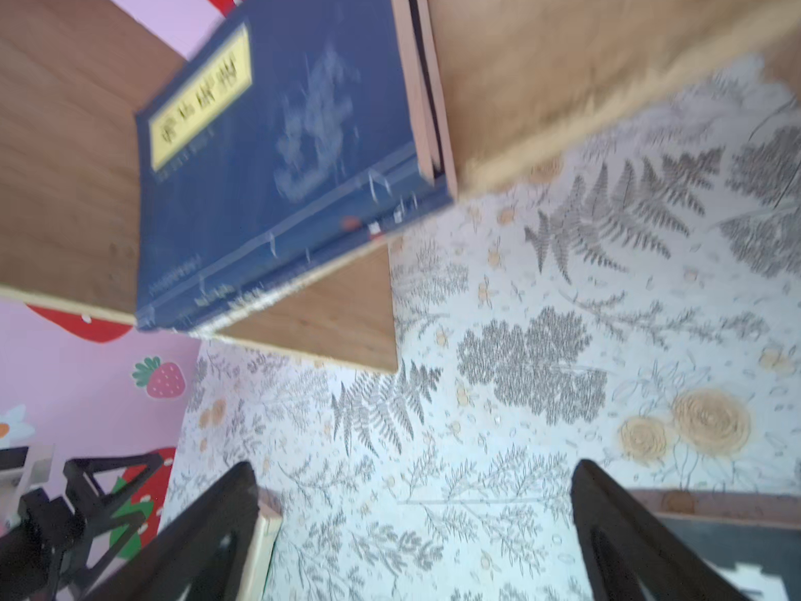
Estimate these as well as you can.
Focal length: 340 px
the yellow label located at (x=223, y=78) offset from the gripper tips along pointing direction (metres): 0.14
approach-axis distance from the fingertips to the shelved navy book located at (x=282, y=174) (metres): 0.08
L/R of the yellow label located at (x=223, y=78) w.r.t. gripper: left
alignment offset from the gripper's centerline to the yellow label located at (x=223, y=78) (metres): 0.10 to the left, then 0.10 up
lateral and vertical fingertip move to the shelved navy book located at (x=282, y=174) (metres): 0.06 to the left, then 0.06 up
